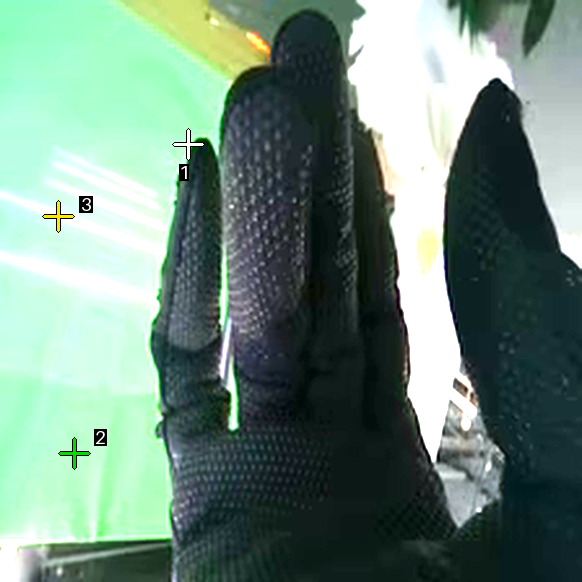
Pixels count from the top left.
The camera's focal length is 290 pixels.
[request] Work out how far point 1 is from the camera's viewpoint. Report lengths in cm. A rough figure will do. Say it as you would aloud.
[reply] one hundred ten centimetres
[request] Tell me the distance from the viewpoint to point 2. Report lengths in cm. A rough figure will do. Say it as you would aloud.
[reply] one hundred twelve centimetres
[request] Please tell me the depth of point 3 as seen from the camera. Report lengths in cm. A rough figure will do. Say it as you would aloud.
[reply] ninety-eight centimetres
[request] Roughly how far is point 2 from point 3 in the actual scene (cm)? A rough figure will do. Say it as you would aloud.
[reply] fifty-two centimetres
